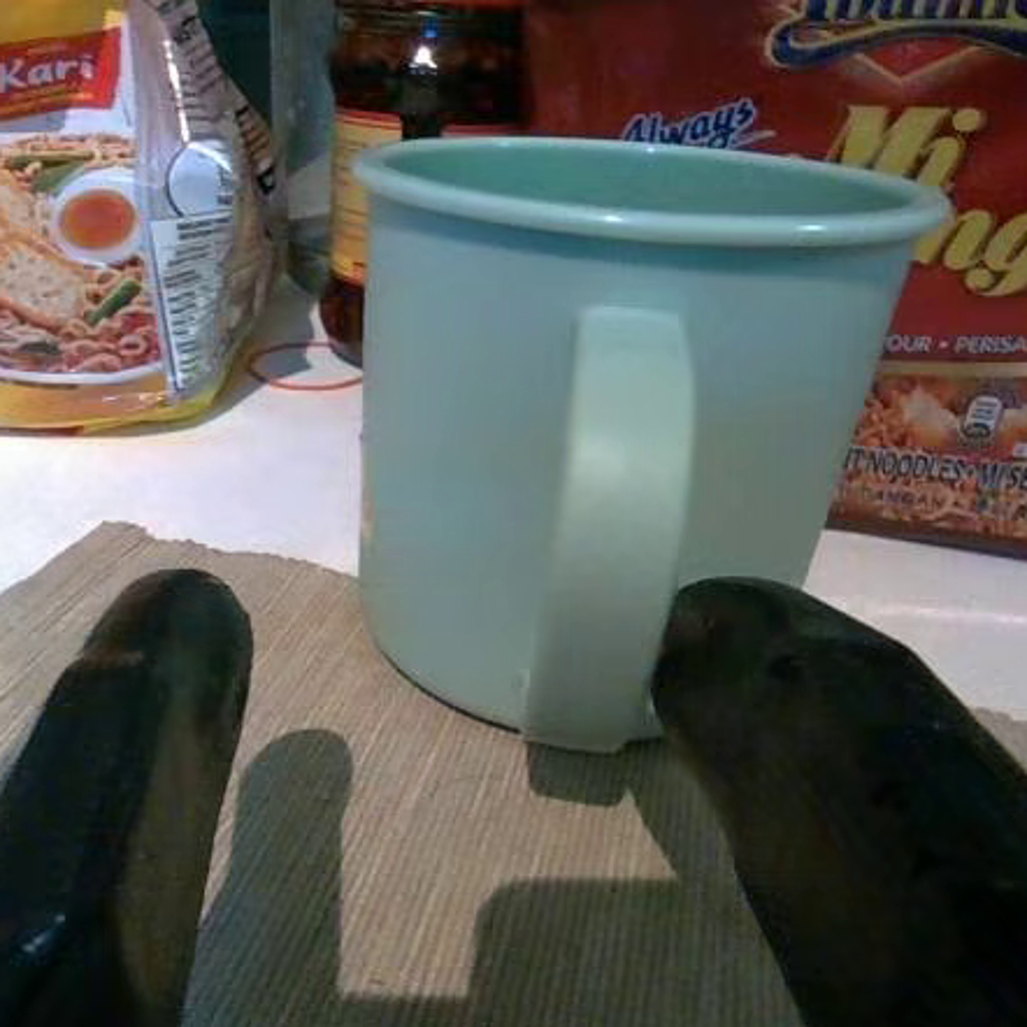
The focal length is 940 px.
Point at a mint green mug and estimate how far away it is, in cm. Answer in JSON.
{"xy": [637, 419], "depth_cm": 9.6}
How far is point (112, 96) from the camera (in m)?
0.221
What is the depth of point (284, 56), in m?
0.294
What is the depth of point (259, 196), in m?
0.261
